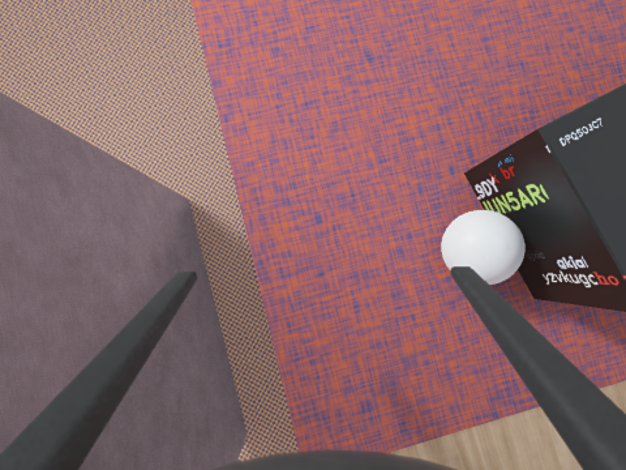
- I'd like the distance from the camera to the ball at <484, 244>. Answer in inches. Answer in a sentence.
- The camera sees the ball at <484, 244> at a depth of 6 in.
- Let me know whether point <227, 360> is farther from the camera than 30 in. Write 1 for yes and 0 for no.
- 1
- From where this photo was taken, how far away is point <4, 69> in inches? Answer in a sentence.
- The distance from the camera to point <4, 69> is 46 in.
